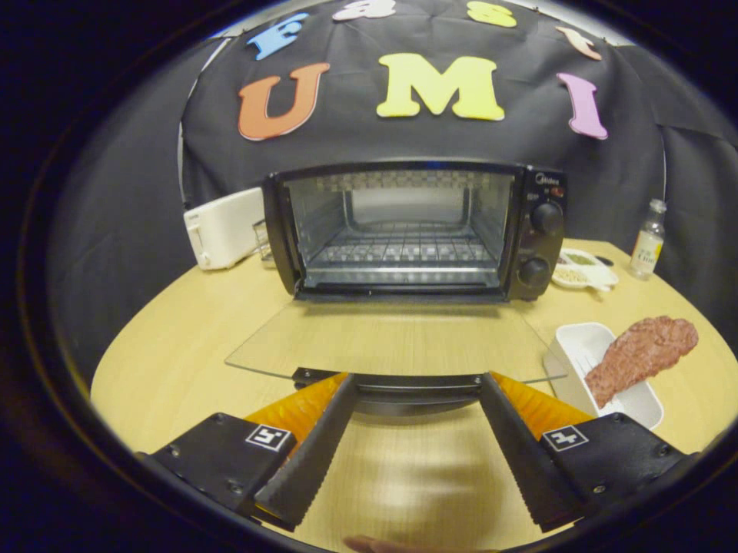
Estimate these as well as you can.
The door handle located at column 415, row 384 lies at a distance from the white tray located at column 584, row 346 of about 19.1 cm.
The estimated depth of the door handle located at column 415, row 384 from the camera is 13.8 cm.
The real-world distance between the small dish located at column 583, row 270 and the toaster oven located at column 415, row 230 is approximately 32.4 cm.
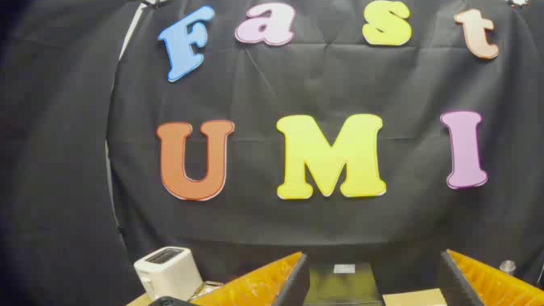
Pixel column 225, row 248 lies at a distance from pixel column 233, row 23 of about 96.0 cm.
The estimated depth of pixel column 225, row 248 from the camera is 84.3 cm.
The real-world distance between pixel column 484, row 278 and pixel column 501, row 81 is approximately 99.1 cm.
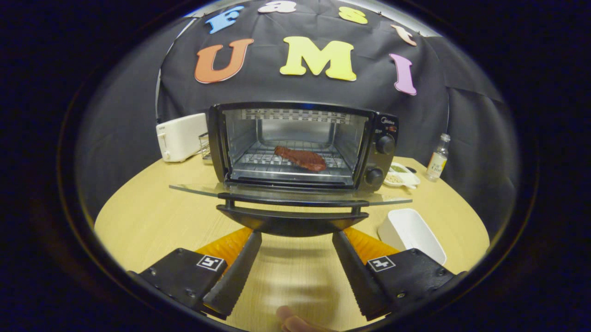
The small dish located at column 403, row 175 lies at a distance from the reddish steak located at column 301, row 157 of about 33.0 cm.
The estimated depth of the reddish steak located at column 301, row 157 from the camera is 30.3 cm.
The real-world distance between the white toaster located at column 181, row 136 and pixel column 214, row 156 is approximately 28.2 cm.
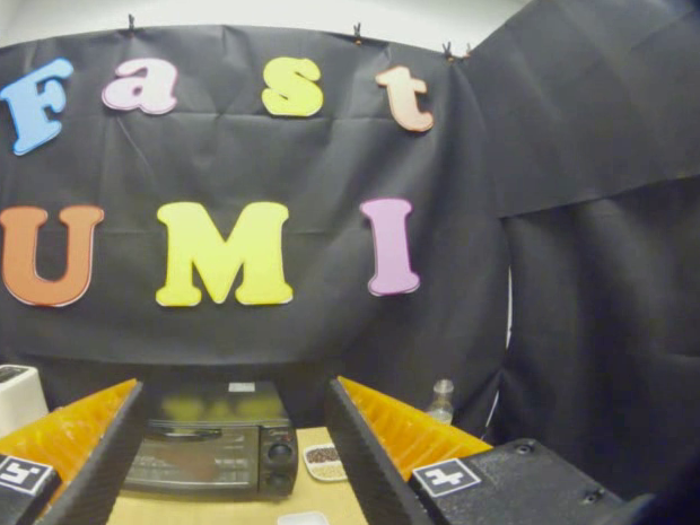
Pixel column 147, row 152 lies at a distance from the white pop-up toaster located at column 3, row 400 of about 80.8 cm.
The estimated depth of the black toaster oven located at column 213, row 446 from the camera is 46.6 cm.
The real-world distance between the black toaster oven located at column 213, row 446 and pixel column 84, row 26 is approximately 151.2 cm.
